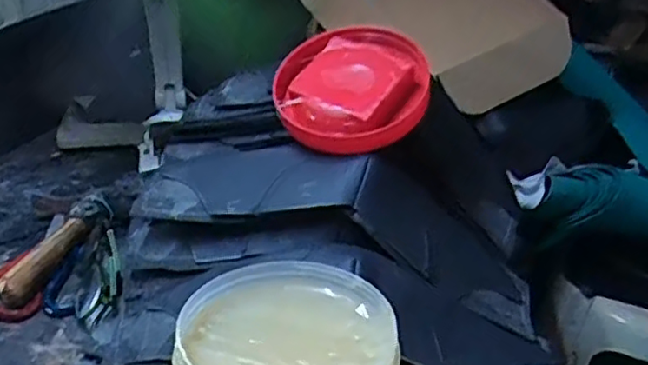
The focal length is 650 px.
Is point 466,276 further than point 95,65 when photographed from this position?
No

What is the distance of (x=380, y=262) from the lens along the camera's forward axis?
46.6 cm

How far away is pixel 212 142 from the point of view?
57.5 centimetres

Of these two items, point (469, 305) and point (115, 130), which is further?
point (115, 130)

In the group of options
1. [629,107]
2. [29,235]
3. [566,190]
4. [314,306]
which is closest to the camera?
[314,306]

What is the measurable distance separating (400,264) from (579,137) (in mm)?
507

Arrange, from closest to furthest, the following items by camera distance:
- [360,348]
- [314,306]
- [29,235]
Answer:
[360,348] < [314,306] < [29,235]

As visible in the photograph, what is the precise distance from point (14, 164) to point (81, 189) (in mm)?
129

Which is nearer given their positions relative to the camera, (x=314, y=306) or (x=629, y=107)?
(x=314, y=306)

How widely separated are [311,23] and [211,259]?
18.73 inches

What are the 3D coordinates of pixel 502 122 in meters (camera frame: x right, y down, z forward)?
(0.227, -0.076, 0.827)

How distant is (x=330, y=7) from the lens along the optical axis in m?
0.866

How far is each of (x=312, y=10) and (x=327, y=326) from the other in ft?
1.962

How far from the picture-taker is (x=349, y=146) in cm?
47.5

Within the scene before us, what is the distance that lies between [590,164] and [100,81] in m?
0.677

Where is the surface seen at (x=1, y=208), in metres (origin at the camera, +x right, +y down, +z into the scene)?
(-0.354, 0.028, 0.715)

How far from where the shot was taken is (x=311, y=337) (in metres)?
0.372

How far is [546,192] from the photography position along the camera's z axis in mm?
815

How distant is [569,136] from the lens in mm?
877

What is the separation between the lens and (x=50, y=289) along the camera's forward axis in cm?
58.0

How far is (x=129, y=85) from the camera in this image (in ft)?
2.912

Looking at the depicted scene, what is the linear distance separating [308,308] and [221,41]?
52.0cm

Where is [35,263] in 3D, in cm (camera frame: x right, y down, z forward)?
(-24.8, 7.0, 55.8)
